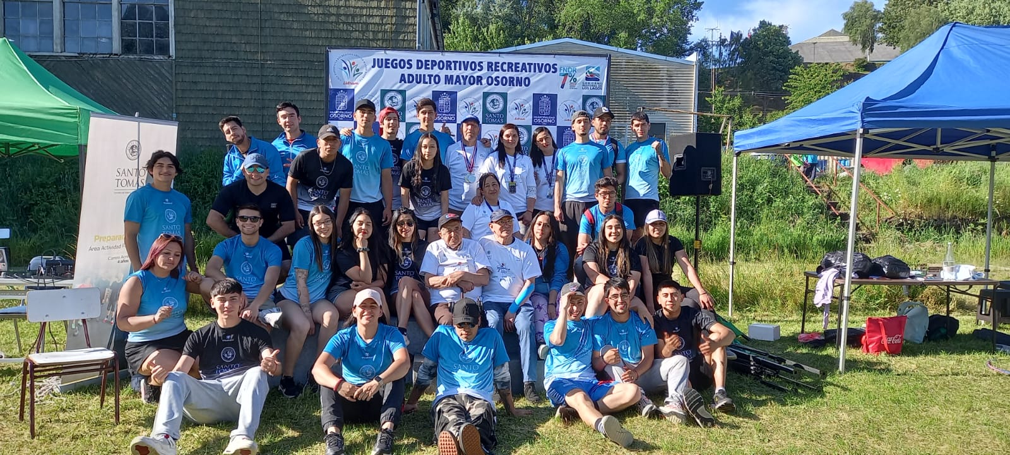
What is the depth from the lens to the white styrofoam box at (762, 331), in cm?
695.3
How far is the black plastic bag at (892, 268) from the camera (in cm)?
662.5
